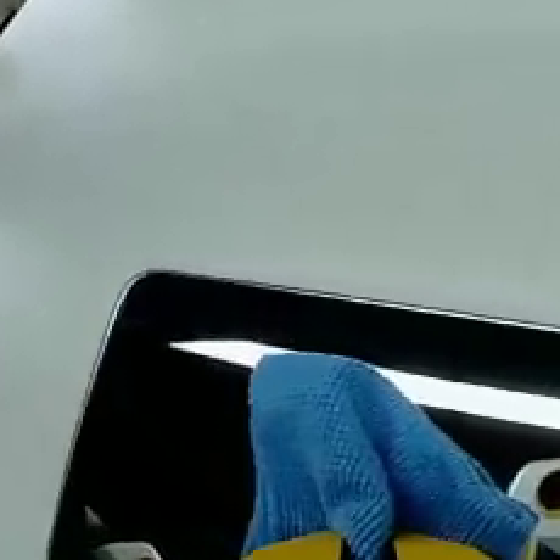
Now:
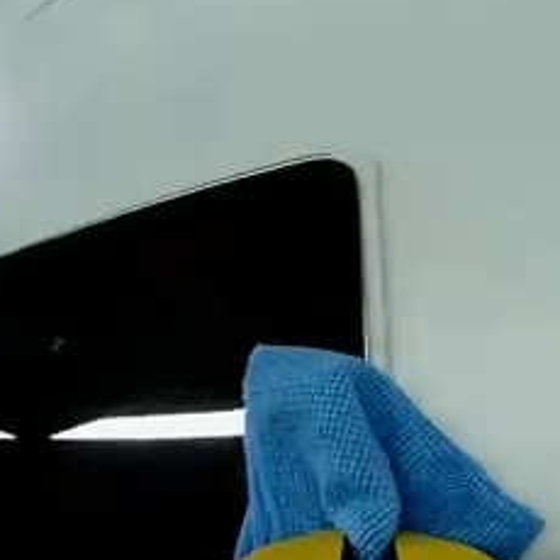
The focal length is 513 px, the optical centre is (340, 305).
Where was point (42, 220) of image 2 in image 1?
[255, 251]
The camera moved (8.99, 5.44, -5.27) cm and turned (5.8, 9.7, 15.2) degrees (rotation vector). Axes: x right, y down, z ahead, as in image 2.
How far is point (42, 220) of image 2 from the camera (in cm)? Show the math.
Same point in image 1: (255, 251)
Lens distortion: too large to triangulate
Depth by eye ≈ 22.7 cm
